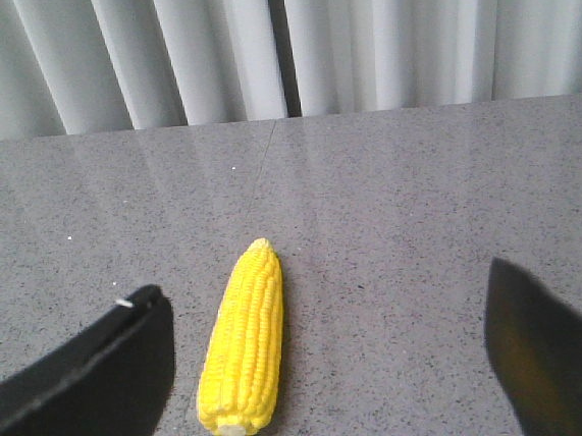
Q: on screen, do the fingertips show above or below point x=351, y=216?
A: below
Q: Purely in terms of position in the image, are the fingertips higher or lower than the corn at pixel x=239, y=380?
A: higher
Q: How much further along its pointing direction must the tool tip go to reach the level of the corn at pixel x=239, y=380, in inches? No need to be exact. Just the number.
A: 6
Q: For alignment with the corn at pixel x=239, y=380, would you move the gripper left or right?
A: left
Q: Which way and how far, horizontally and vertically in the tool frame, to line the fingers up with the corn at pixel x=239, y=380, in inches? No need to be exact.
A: 2 left, 6 down
